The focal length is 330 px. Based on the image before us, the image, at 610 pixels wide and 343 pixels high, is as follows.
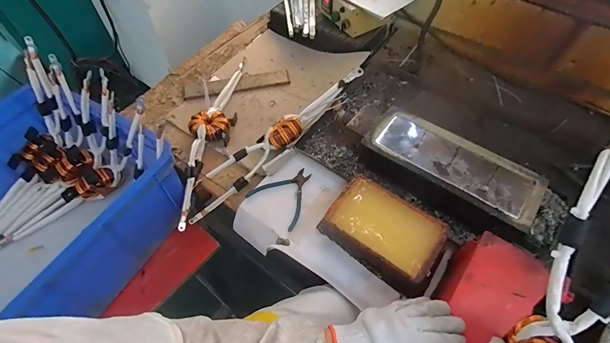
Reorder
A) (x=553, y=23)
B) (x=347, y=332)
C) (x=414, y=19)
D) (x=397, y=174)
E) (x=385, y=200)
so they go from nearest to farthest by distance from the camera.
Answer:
(x=347, y=332), (x=385, y=200), (x=397, y=174), (x=553, y=23), (x=414, y=19)

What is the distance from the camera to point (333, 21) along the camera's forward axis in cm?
99.2

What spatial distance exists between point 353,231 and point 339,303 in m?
0.12

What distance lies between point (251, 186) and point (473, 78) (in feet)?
2.31

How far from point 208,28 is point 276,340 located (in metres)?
1.60

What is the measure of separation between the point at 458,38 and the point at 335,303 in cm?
89.4

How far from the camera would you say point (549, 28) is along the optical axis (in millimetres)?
852

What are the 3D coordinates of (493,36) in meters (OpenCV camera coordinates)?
(0.550, -0.395, 0.953)

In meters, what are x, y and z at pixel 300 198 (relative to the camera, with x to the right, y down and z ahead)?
(-0.010, 0.058, 0.709)

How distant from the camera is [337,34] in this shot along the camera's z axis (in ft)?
3.23

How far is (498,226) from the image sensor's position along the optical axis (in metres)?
0.60

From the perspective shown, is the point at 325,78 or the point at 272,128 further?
the point at 325,78

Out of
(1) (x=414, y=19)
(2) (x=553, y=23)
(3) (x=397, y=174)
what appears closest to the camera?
(3) (x=397, y=174)

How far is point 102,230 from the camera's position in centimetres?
57.0

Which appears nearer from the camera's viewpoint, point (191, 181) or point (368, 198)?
point (368, 198)

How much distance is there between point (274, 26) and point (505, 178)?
833 mm

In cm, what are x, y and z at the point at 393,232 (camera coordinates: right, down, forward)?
(15.9, 11.0, 58.8)

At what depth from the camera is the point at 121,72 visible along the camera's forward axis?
1.81 metres

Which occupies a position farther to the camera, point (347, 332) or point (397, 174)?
point (397, 174)

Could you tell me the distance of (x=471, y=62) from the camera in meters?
0.97

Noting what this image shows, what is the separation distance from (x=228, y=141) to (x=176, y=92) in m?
0.26

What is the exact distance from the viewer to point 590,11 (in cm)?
78.0

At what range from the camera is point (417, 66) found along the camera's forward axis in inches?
38.43
